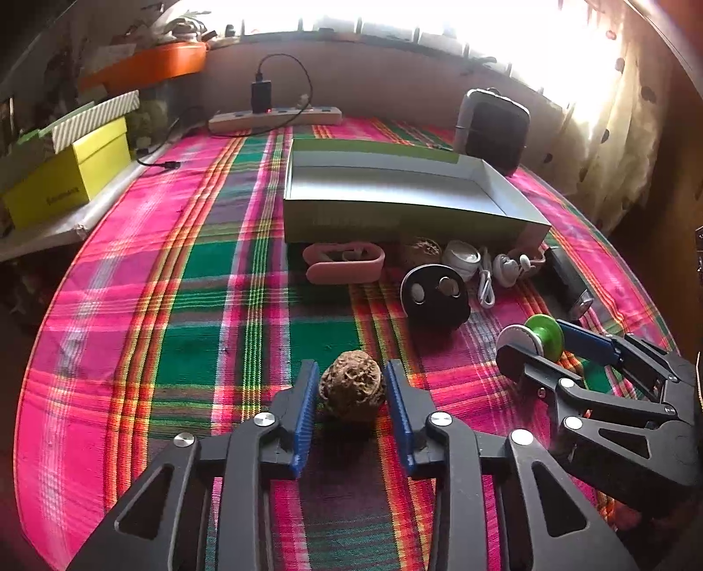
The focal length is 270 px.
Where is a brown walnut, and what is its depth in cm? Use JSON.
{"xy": [351, 385], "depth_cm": 9.9}
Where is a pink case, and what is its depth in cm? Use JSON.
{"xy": [345, 262], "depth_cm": 15.6}
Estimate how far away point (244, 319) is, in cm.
14.4
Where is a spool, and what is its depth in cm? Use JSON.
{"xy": [534, 336], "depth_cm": 11.5}
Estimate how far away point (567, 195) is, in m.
0.617
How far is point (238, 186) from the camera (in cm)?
24.2
